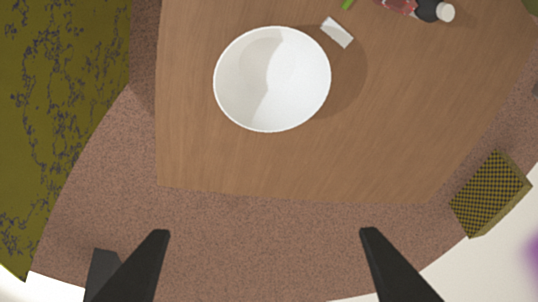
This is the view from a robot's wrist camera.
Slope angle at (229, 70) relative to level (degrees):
61 deg
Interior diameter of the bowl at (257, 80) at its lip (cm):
19.0 centimeters
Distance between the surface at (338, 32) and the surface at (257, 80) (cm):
18.6 centimeters
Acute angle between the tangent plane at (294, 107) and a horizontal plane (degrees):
67 deg
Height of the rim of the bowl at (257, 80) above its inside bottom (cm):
9.0 centimeters
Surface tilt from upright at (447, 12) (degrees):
90 deg
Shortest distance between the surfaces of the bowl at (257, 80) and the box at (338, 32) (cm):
5.3 centimeters
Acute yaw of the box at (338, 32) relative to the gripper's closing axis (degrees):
36 deg
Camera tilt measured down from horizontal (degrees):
48 deg
